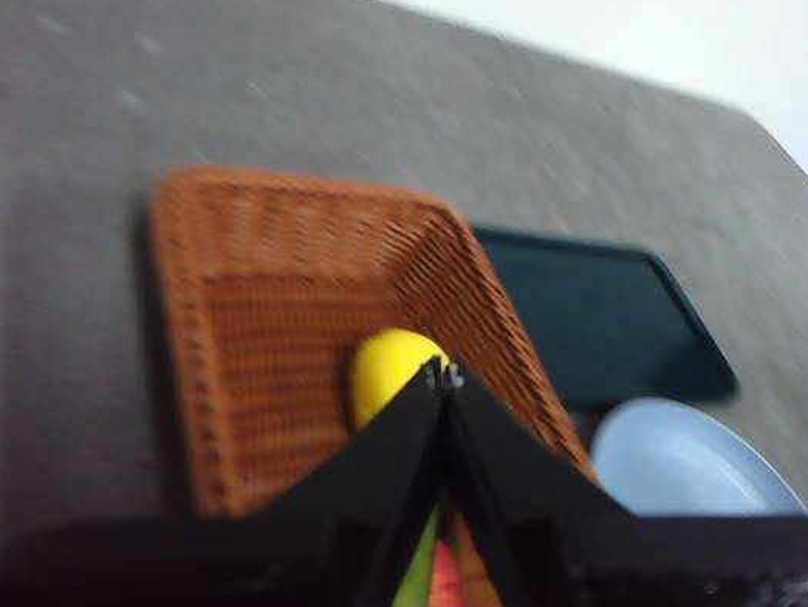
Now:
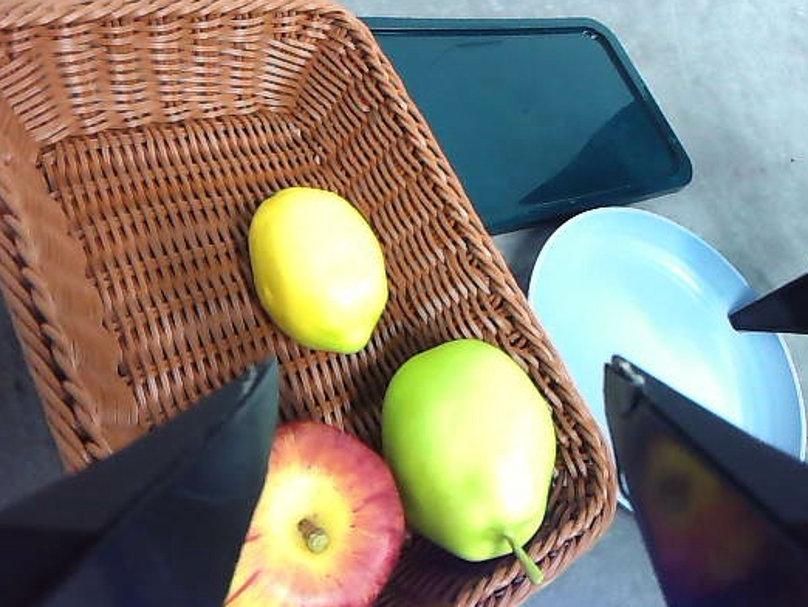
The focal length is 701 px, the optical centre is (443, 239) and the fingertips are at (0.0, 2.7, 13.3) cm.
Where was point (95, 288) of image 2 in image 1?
[225, 392]
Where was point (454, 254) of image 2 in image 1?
[525, 410]
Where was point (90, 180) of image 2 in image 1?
[234, 308]
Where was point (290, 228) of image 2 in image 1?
[395, 357]
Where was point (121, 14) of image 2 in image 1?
[286, 186]
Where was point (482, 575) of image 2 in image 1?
out of view
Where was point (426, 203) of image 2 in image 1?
[503, 364]
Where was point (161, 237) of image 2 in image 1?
[280, 362]
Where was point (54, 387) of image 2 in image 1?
[203, 444]
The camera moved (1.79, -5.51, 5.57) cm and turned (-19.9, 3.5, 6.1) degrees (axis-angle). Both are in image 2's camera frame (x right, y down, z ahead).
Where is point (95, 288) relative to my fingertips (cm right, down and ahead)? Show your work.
Same point in image 1: (225, 392)
Lens distortion: small
With the camera's turn undone = (225, 392) rotated by (19.9, -3.5, -6.1) degrees = (186, 171)
Disparity in y = 171 - 288 = -117 px
Pixels from centre = 171 - 239 = -68 px
Depth = (focal length × move down - pixels from centre × move ahead) / disparity = (701 × (-5.51) - (-68) × 5.57) / (-117) = (-3862.51 - (-378.76)) / (-117) = -3483.75 / (-117) = 29.8 cm
Right of the camera = (x - centre x) × depth / focal length = (95 - 443) × 29.8 / 701 = -14.8 cm
Down from the camera = (y - centre y) × depth / focal length = (288 - 239) × 29.8 / 701 = 2.1 cm
From the fingertips = (right, down, depth) - fingertips = (-14.8, 2.1, 29.8) - (0.0, 2.7, 13.3) = (-14.8, -0.6, 16.5) cm
Would the fingertips close on that exact spot? no
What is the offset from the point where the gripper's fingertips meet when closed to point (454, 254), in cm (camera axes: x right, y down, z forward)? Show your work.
Same point in image 1: (525, 410)
Lens distortion: small
With the camera's turn undone = (525, 410) rotated by (19.9, -3.5, -6.1) degrees = (485, 156)
Disparity in y = 156 - 254 = -98 px
Pixels from centre = 156 - 239 = -83 px
Depth = (focal length × move down - pixels from centre × move ahead) / disparity = (701 × (-5.51) - (-83) × 5.57) / (-98) = (-3862.51 - (-462.31)) / (-98) = -3400.2 / (-98) = 34.7 cm
Right of the camera = (x - centre x) × depth / focal length = (454 - 443) × 34.7 / 701 = 0.5 cm
Down from the camera = (y - centre y) × depth / focal length = (254 - 239) × 34.7 / 701 = 0.7 cm
From the fingertips = (right, down, depth) - fingertips = (0.5, 0.7, 34.7) - (0.0, 2.7, 13.3) = (0.5, -2.0, 21.4) cm
Would the fingertips close on that exact spot? no
